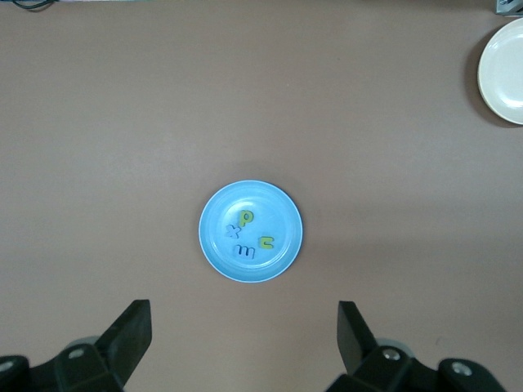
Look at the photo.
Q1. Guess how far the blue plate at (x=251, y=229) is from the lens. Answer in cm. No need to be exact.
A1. The camera is 63 centimeters from the blue plate at (x=251, y=229).

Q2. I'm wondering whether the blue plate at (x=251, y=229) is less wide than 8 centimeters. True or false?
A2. False.

